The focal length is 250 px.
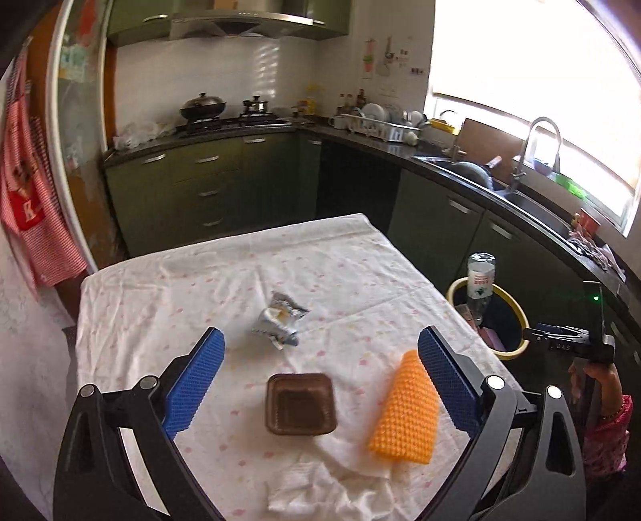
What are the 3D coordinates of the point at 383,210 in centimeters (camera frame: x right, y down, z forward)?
(31.0, -25.3, 111.6)

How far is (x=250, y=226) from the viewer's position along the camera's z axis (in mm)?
1702

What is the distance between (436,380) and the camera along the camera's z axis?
0.087 meters

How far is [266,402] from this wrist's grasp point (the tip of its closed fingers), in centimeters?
14.5

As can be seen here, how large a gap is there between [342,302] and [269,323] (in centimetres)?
12.9

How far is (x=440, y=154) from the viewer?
1155 mm

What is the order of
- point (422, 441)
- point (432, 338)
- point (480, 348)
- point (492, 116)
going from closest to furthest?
point (432, 338) → point (422, 441) → point (480, 348) → point (492, 116)

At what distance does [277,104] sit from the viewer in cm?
174.5

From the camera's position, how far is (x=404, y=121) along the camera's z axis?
1272mm

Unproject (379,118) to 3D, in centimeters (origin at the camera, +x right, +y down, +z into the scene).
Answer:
(38.8, -91.8, 132.2)

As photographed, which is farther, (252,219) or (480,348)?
(252,219)

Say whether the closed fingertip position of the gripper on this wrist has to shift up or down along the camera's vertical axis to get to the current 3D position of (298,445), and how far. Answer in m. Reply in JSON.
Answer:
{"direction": "down", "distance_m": 0.151}

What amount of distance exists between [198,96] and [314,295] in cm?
184.7

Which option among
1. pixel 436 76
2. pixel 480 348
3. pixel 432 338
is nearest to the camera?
pixel 432 338

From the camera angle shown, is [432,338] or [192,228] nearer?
[432,338]

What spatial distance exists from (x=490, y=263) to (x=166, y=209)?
5.200 ft

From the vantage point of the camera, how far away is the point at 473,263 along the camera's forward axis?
0.466 meters

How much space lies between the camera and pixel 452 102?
1101 mm

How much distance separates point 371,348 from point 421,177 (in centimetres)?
80.4

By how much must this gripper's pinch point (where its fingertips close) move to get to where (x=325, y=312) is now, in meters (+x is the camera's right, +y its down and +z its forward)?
(0.012, 0.035, 0.222)

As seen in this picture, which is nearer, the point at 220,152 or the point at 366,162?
the point at 366,162

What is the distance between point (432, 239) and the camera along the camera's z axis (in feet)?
3.052

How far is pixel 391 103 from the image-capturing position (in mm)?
1385

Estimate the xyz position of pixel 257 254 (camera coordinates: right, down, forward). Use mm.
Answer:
(-111, -18, 439)

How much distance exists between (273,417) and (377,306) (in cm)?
22.9

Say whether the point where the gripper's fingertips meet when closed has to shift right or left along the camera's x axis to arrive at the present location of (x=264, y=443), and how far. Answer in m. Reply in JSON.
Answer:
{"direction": "left", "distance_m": 0.055}

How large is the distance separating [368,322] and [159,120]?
1923mm
